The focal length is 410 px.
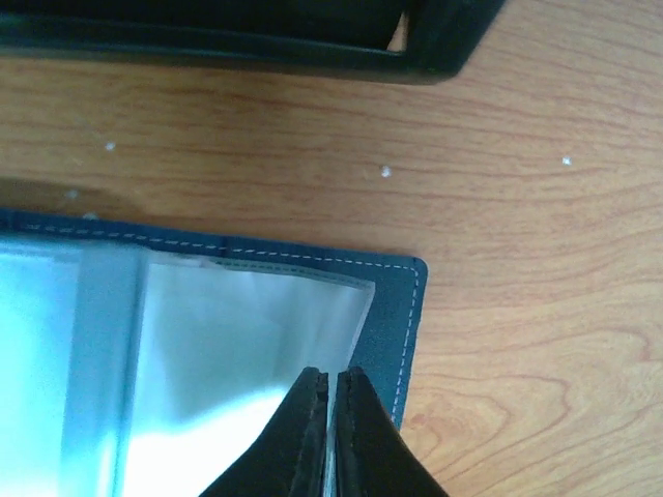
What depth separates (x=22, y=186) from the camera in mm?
86

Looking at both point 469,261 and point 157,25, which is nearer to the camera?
point 157,25

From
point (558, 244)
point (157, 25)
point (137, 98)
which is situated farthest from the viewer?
point (558, 244)

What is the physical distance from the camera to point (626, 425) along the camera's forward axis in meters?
0.169

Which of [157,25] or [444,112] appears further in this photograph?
[444,112]

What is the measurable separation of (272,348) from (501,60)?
0.338 feet

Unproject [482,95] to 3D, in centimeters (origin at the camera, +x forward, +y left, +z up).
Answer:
(11.6, -4.4, 4.3)

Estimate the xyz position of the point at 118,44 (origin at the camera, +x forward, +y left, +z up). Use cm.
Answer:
(5.9, 3.1, 3.0)

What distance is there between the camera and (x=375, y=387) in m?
0.123

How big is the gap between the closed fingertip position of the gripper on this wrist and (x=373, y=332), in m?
0.026

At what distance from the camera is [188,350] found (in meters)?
0.099

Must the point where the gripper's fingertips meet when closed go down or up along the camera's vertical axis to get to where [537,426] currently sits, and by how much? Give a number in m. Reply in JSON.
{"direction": "down", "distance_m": 0.036}

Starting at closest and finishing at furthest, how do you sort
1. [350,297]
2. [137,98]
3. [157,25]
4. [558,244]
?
[157,25], [137,98], [350,297], [558,244]

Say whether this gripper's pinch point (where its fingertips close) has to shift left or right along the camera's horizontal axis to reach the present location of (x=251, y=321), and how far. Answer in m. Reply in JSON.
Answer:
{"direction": "left", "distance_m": 0.022}

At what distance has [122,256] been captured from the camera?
91 mm

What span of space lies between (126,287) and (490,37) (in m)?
0.116

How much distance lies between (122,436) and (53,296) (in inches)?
1.50

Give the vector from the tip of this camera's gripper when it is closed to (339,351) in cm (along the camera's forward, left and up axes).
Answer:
(1.7, -0.1, 0.4)

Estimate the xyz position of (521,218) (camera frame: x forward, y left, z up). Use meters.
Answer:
(0.130, -0.061, 0.009)

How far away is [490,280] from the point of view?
13.1 cm

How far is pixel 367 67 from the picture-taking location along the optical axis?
7.2 cm

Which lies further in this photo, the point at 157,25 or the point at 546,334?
the point at 546,334

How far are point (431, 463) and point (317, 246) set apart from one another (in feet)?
0.294

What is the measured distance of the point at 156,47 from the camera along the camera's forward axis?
0.061 m

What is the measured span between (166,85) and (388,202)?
0.063 metres

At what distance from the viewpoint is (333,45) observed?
2.67 inches

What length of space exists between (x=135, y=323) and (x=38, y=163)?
41 millimetres
